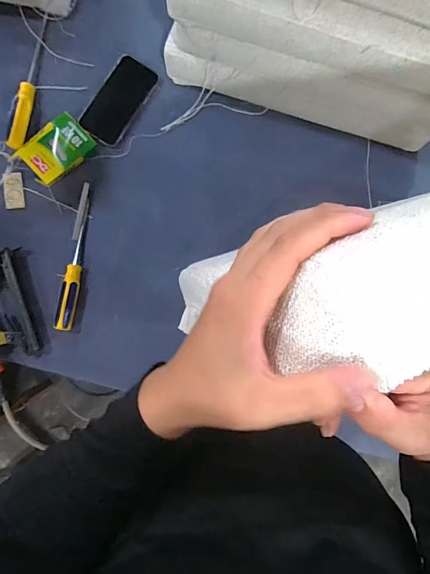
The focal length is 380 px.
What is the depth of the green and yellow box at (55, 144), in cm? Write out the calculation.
Opposite edges: (32, 171), (81, 127)
Actual size across the view ≈ 11.2 cm
Size in pixels = √((81 − 32)² + (171 − 127)²) = 66 px
Distance from the camera = focal length × actual size ÷ size in pixels = 380 × 11.2 ÷ 66 = 64.5 cm
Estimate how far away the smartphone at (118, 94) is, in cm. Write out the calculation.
Opposite edges: (144, 65), (93, 138)
Actual size across the view ≈ 15.6 cm
Size in pixels = √((144 − 93)² + (138 − 65)²) = 89 px
Distance from the camera = focal length × actual size ÷ size in pixels = 380 × 15.6 ÷ 89 = 66.6 cm
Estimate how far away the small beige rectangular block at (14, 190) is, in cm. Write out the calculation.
Opposite edges: (11, 172), (15, 209)
Actual size across the view ≈ 6.4 cm
Size in pixels = √((15 − 11)² + (209 − 172)²) = 37 px
Distance from the camera = focal length × actual size ÷ size in pixels = 380 × 6.4 ÷ 37 = 65.7 cm
